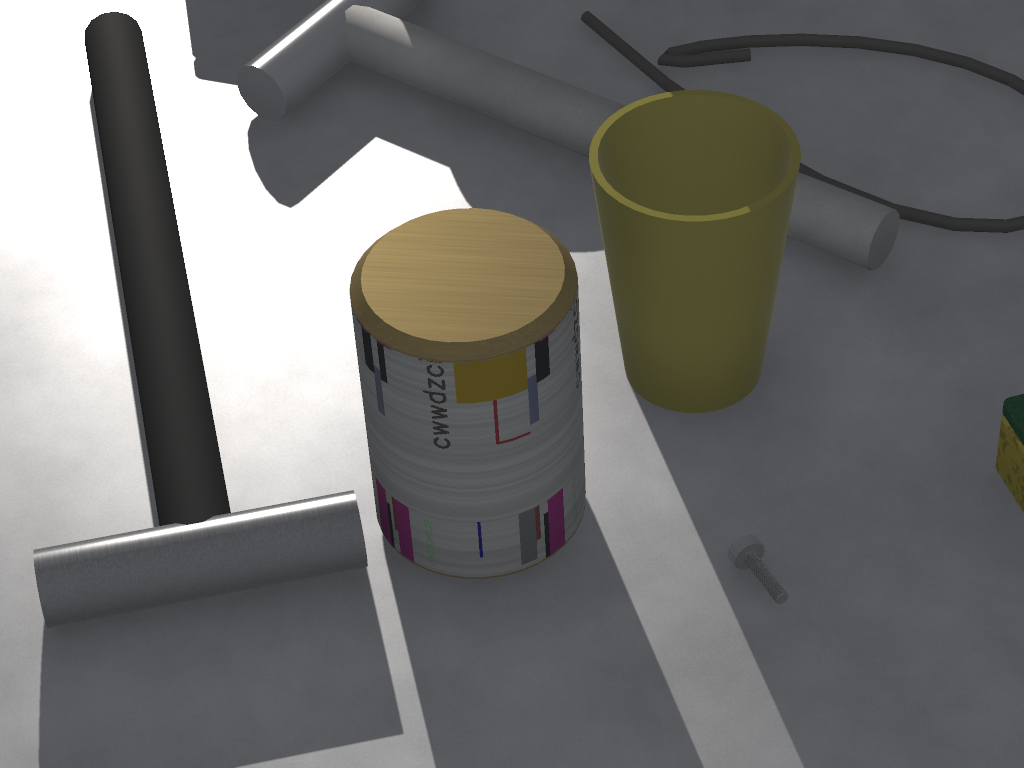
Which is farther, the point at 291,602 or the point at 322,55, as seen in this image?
the point at 322,55

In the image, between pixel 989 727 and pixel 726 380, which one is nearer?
pixel 989 727

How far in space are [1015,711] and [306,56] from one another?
42.2 centimetres

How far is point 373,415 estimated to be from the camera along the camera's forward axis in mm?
814

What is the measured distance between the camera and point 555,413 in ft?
2.645

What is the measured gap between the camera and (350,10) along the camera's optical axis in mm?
1053

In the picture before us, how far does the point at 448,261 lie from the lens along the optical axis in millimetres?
801

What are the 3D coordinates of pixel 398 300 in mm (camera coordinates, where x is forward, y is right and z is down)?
(788, -36, -27)

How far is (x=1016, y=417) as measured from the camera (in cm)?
84.4

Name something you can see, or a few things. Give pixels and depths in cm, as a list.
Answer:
- hammer [174, 401]: 88.2 cm

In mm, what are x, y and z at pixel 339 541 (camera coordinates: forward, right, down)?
(835, -58, 53)

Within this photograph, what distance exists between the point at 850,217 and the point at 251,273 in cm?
23.4

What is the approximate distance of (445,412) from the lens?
788 mm

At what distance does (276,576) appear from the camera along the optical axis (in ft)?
2.747

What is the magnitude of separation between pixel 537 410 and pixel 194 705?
0.491 ft

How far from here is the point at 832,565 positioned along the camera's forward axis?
845 millimetres

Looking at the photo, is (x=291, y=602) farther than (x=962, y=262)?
No

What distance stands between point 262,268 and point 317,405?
83mm
